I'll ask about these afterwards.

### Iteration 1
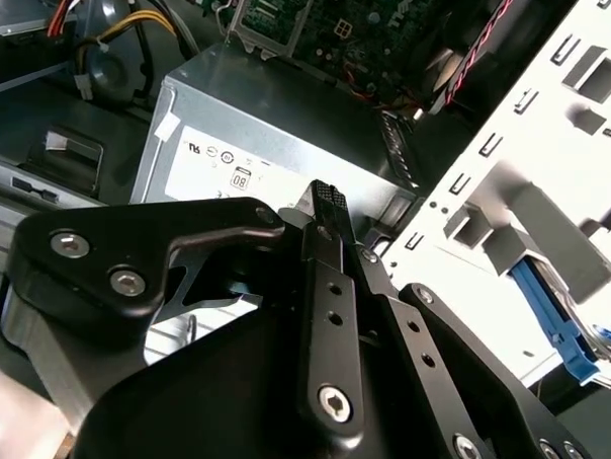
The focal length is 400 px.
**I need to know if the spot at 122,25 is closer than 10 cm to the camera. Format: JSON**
{"estimate": false}

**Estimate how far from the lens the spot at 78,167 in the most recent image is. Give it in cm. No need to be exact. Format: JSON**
{"estimate_cm": 21}


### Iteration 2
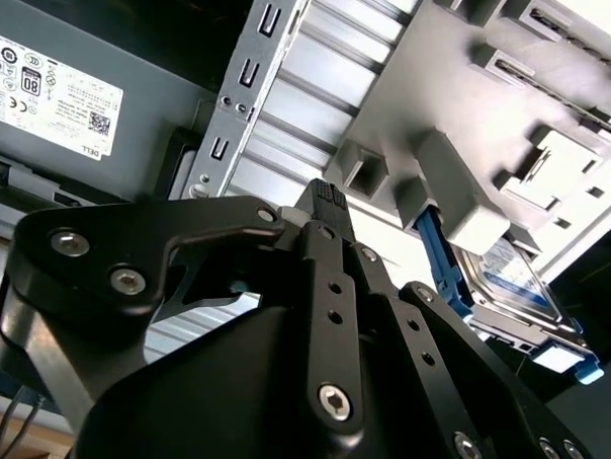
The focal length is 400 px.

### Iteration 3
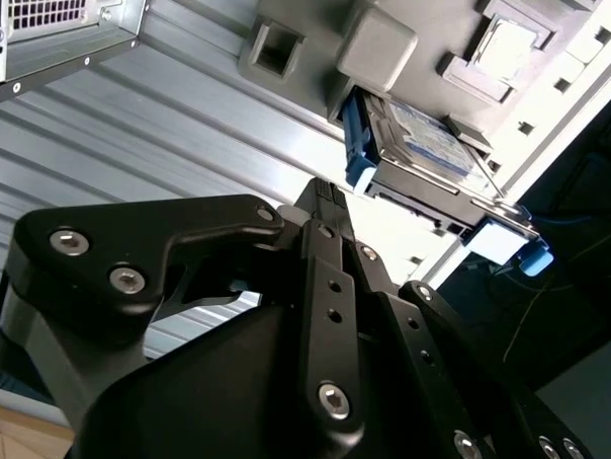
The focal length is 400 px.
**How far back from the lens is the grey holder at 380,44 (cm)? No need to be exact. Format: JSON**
{"estimate_cm": 18}

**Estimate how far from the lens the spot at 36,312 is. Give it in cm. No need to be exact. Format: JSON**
{"estimate_cm": 7}

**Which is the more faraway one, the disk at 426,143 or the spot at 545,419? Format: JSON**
{"estimate": "disk at 426,143"}

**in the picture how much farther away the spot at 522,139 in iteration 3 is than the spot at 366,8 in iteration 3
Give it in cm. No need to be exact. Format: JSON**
{"estimate_cm": 17}

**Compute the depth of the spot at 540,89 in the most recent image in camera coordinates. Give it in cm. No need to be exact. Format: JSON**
{"estimate_cm": 32}


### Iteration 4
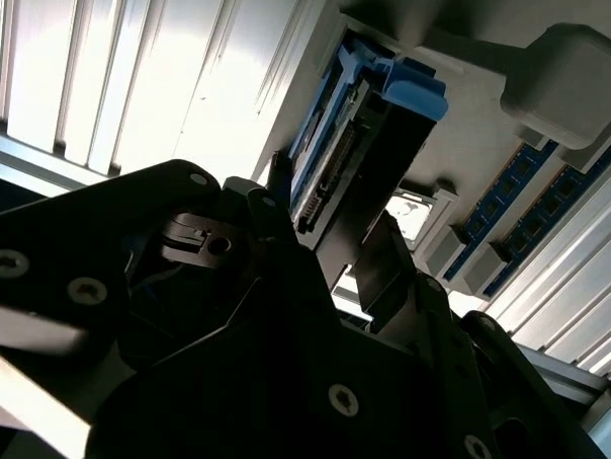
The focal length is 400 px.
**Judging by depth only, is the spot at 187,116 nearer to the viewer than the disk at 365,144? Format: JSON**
{"estimate": false}

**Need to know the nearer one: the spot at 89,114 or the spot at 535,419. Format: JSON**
{"estimate": "spot at 535,419"}

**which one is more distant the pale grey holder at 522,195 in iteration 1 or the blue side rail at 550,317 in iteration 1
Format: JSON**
{"estimate": "pale grey holder"}

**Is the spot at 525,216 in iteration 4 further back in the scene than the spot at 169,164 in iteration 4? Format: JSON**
{"estimate": true}

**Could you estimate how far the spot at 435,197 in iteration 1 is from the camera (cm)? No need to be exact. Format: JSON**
{"estimate_cm": 20}

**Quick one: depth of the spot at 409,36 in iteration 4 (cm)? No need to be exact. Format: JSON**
{"estimate_cm": 24}

